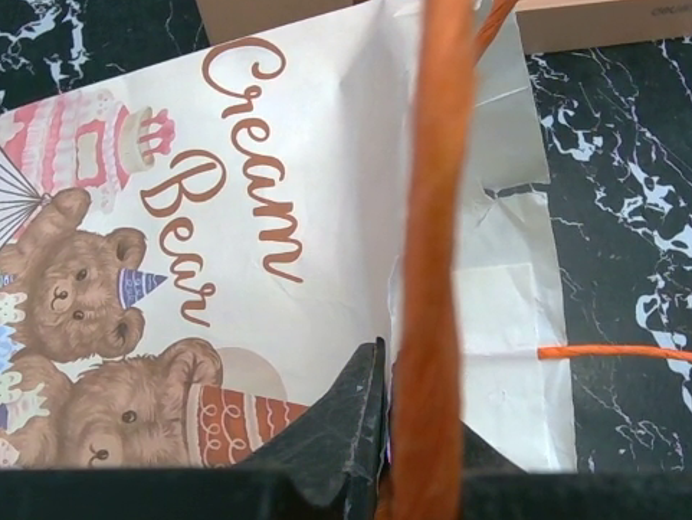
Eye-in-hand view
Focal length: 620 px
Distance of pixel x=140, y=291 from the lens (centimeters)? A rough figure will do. 20 cm
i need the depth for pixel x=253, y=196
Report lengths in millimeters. 189 mm
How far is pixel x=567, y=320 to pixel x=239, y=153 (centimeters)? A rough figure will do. 22 cm
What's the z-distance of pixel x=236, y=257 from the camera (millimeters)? 188 mm
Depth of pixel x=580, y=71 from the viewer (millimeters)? 406 mm
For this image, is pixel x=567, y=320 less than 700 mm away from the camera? Yes
